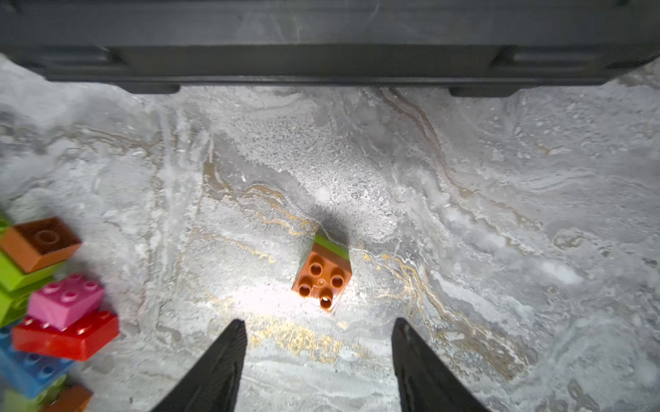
Query: What distance along the pointing axis separates the jaws from the lime green brick at (x=319, y=239)?
(1) 15.9 centimeters
(2) 8.9 centimeters
Result: (2) 8.9 centimeters
